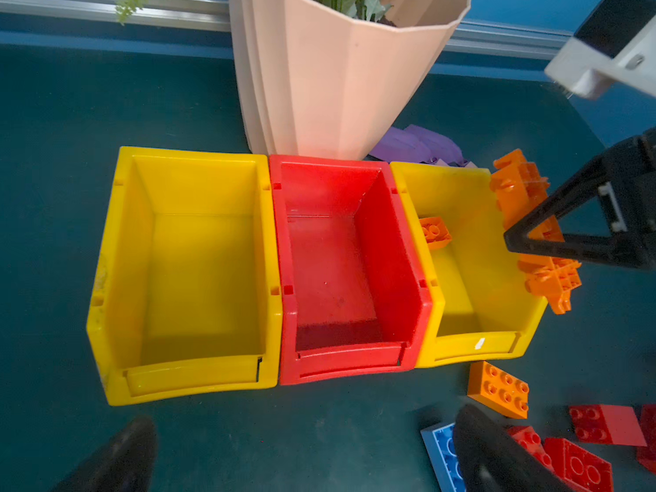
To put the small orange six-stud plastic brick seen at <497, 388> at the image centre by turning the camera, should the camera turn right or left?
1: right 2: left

1: right

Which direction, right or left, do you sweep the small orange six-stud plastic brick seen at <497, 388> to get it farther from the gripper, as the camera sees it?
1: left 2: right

2: right

